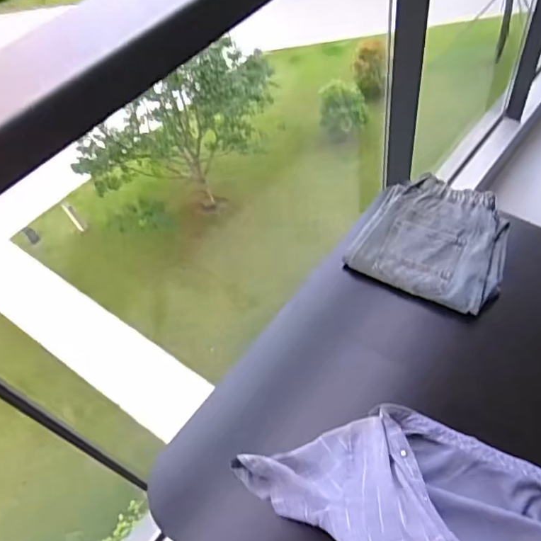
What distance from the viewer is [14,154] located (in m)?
0.510

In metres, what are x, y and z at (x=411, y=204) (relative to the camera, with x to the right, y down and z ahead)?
(0.304, -0.138, 1.046)

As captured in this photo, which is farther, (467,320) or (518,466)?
(467,320)

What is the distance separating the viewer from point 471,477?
73.4 centimetres

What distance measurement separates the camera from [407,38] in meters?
1.068

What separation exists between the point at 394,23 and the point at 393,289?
0.556 metres

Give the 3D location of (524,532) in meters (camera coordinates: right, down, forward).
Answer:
(0.379, 0.391, 0.666)

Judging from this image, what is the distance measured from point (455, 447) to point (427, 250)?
15.54 inches

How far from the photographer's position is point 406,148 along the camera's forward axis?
4.159 ft

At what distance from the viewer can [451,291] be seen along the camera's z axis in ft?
3.025

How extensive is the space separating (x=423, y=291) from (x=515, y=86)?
1.438 m

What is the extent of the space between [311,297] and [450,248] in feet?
0.989

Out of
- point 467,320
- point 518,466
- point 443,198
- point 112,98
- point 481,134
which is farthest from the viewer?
point 481,134

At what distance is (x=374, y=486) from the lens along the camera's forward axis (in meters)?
0.695

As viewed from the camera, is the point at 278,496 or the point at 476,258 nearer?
the point at 278,496

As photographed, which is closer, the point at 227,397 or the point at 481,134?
the point at 227,397

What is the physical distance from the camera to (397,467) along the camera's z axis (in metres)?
0.687

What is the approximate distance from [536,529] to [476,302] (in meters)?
0.400

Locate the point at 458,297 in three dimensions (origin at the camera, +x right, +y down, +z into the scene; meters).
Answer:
(0.362, 0.053, 0.913)

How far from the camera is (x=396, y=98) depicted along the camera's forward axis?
3.901ft

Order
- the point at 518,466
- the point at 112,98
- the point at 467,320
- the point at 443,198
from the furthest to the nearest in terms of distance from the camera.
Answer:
the point at 443,198 > the point at 467,320 > the point at 518,466 > the point at 112,98

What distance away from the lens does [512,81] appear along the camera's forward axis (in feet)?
6.539

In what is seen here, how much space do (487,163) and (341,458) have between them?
161.1cm
